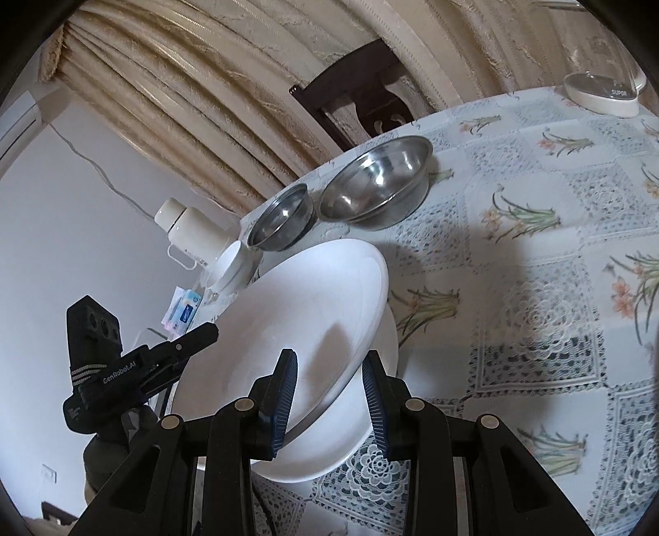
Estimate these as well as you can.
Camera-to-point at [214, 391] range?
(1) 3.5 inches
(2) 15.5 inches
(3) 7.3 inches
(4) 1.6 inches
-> 3
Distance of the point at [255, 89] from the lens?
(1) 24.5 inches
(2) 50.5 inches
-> 1
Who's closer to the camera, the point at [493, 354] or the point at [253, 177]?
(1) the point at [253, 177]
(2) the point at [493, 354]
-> 2
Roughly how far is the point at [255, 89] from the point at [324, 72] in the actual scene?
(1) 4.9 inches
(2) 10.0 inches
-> 2
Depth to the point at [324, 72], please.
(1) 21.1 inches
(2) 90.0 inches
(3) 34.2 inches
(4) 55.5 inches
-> 1
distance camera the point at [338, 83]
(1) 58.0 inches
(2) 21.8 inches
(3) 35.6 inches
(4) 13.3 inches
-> 2
